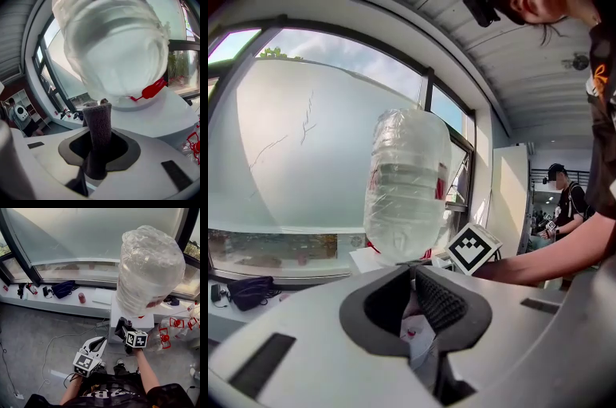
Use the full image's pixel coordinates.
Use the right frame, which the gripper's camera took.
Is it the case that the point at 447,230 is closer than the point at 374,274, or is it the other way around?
the point at 374,274

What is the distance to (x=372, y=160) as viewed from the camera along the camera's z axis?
333 mm

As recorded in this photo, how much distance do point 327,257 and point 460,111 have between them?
2403mm

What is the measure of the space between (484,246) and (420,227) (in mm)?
165

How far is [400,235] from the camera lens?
28.6 centimetres

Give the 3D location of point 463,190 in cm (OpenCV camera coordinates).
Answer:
(71.7, -19.4, 157.8)

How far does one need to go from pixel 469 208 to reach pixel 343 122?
1.63m

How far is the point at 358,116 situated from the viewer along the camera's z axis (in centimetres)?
72.5

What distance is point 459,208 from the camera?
146.1 centimetres

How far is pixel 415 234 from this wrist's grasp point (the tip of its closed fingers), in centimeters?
19.3

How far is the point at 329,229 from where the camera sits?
0.70m

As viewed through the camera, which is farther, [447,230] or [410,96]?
[447,230]

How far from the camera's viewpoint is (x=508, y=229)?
1125 millimetres

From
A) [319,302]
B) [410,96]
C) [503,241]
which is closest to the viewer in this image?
[319,302]

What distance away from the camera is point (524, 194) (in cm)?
102.0

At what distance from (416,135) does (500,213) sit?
1.41 m

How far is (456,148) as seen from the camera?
4.572 feet

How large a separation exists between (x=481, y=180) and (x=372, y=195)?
153.8 cm

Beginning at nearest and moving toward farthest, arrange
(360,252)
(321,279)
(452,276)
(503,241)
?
1. (452,276)
2. (360,252)
3. (321,279)
4. (503,241)

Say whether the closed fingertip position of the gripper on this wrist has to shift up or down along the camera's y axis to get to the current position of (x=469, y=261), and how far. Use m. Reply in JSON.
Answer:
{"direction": "down", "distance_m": 0.033}

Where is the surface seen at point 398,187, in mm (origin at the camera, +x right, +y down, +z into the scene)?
(-33, -40, 279)

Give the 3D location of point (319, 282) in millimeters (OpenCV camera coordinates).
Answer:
(-631, 536, 615)

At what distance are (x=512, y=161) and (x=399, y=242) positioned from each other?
158.6 cm

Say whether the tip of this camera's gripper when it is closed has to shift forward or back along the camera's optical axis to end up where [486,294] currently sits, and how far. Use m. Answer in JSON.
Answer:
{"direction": "back", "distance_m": 0.055}

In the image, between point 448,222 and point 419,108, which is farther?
point 448,222

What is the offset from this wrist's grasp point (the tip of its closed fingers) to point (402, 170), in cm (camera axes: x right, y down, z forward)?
(-3.1, -13.4, 17.0)

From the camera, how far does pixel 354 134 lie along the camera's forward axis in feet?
2.40
